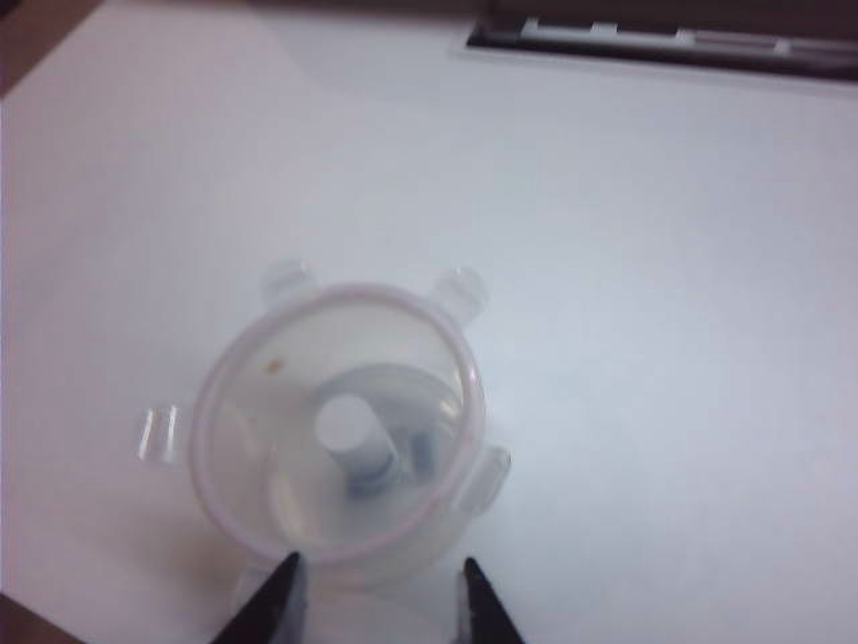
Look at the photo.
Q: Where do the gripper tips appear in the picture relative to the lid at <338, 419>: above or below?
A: below
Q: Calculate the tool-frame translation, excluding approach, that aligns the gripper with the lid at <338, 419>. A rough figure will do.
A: left 5 centimeters, down 13 centimeters
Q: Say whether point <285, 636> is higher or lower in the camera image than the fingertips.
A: lower
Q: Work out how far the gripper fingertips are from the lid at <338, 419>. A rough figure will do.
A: 23 centimeters
